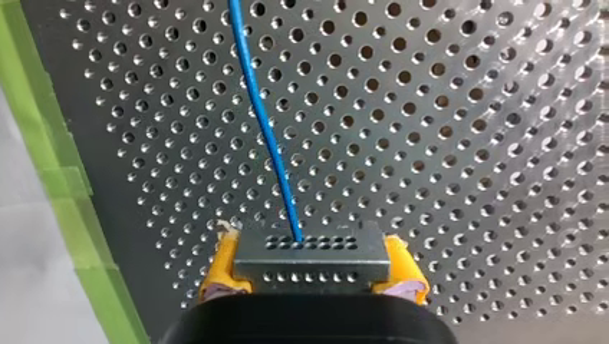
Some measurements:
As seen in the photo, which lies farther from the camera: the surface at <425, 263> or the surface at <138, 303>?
The surface at <138, 303>.
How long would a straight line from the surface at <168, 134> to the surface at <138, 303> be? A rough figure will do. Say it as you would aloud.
One hundred sixty-four millimetres.
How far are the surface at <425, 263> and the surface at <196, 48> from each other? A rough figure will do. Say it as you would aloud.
Two hundred twenty-one millimetres.
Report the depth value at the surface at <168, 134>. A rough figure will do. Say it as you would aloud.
Three hundred twelve millimetres.
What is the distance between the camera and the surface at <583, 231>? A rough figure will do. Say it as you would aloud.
Two hundred ninety millimetres.
